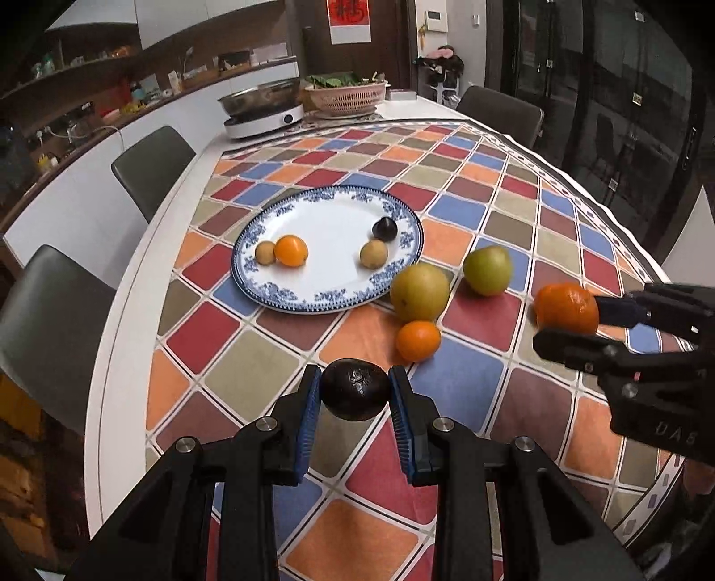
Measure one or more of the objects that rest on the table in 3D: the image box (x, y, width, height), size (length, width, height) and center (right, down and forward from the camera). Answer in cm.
1. green apple: [463, 245, 50, 51], [4.5, 3.1, 4.6], [12.0, -1.3, 23.3] cm

